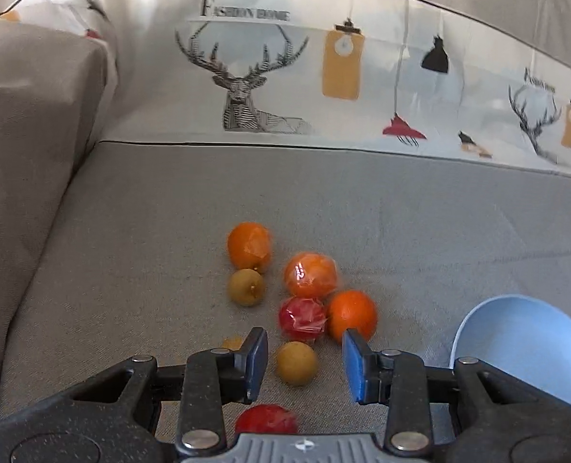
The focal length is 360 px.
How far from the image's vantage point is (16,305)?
0.595 ft

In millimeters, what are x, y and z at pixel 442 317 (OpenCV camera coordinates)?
(131, 71, 272)

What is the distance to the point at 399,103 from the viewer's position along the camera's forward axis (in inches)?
21.19

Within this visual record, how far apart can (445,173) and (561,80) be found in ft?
1.59

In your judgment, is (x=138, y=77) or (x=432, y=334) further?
(x=138, y=77)

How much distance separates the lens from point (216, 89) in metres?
0.47

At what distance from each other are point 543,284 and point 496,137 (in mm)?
372

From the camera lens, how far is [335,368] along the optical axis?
22.7cm

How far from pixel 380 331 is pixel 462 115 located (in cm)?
49.3

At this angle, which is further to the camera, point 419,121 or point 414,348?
point 419,121

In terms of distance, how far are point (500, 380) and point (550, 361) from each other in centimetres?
25.5

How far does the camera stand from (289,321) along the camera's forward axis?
0.749ft

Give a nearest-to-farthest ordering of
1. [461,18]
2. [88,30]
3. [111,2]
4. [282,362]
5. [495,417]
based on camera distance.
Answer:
[495,417] → [282,362] → [88,30] → [111,2] → [461,18]

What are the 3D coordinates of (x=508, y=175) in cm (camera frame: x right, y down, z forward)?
(36.1, -9.7, 49.7)

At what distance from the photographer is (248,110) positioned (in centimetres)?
47.1

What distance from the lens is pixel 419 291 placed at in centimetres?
29.3

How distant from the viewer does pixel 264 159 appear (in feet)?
1.34

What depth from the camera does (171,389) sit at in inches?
3.53

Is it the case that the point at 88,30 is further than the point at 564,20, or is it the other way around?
the point at 564,20

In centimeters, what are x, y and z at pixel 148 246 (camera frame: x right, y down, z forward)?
(-11.2, 1.1, 27.7)

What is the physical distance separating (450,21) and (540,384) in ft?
1.84

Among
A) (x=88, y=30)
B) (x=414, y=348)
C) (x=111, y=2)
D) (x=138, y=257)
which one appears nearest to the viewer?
(x=414, y=348)

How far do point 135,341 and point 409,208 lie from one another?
308mm
